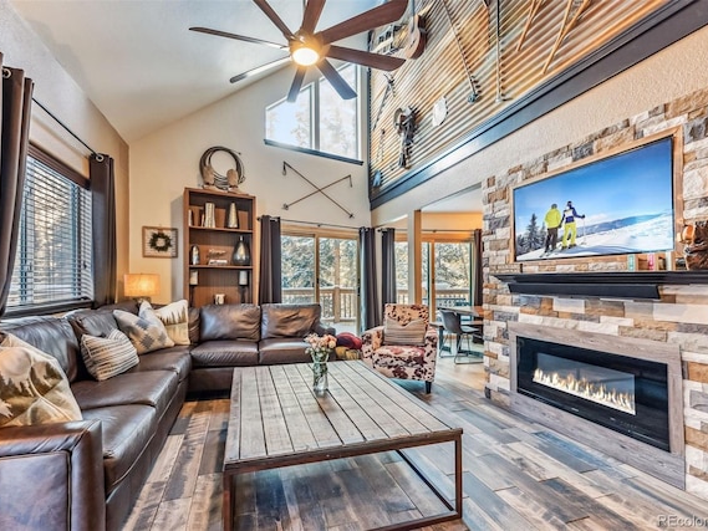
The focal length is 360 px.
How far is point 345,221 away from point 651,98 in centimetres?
464

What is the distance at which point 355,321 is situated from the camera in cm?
685

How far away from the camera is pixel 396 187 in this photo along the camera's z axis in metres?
5.75

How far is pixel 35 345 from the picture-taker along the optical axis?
2.13 m

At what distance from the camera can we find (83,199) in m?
3.73

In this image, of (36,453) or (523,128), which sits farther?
(523,128)

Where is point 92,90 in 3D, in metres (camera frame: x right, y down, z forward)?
(-2.60, -1.74, 3.51)

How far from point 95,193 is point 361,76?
5034mm

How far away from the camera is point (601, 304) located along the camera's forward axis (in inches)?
103

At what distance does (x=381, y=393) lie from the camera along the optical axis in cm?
239

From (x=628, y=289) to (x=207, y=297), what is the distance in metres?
4.62

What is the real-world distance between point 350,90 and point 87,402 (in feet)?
11.1

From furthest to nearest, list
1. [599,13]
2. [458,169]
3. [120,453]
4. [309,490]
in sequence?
[458,169]
[599,13]
[309,490]
[120,453]

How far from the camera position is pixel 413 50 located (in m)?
4.94

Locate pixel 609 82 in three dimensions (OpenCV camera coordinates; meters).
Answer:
(1.72, -1.24, 2.54)

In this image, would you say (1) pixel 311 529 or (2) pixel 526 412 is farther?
(2) pixel 526 412

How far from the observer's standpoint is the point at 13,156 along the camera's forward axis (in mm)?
2063

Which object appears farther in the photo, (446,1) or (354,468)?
(446,1)

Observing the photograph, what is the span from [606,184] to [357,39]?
218 inches

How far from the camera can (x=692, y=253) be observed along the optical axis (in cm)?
196

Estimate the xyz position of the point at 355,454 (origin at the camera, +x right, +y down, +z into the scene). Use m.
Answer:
(0.00, 0.88, 1.69)

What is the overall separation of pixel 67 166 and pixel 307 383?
2997 mm

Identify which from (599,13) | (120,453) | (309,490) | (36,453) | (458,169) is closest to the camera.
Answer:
(36,453)
